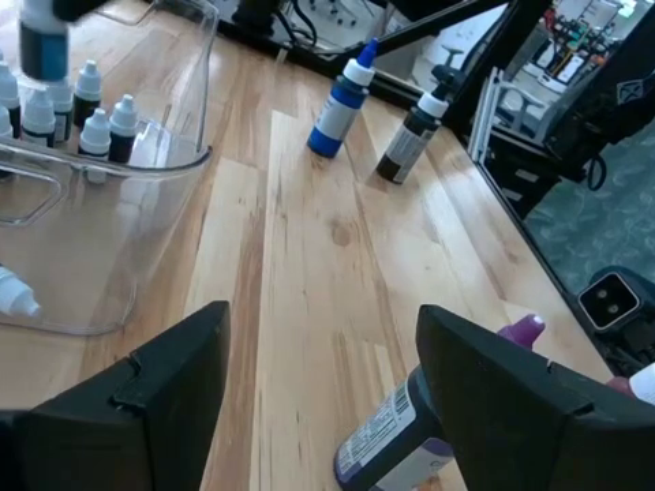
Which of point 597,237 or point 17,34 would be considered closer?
point 17,34

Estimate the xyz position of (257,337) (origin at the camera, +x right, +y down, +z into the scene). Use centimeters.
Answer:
(-4.0, 5.3, 24.9)

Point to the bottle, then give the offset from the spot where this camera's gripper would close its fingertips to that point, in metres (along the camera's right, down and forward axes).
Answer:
[44,40], offset (-0.123, -0.109, 0.070)

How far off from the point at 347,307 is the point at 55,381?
0.591 feet

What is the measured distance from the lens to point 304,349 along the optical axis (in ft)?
0.847

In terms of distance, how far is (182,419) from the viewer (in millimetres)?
71

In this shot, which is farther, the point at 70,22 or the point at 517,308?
the point at 517,308

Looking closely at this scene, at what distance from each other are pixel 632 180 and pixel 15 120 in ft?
10.938

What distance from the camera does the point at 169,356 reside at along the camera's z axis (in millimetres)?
74

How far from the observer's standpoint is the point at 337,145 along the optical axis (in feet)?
1.541

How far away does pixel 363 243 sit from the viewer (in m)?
0.374

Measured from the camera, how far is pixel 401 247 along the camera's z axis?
397 mm

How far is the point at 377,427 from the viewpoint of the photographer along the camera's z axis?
7.45 inches

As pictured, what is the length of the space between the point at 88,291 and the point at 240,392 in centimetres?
8.8

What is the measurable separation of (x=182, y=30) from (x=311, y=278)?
0.464m

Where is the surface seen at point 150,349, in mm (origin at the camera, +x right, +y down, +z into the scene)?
(-31, 19, 76)

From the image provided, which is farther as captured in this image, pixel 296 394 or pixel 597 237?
pixel 597 237

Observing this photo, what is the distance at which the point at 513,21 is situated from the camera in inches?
28.26

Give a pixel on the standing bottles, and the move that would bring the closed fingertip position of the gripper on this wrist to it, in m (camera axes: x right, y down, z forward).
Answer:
(37, 111), offset (-0.174, -0.100, 0.139)
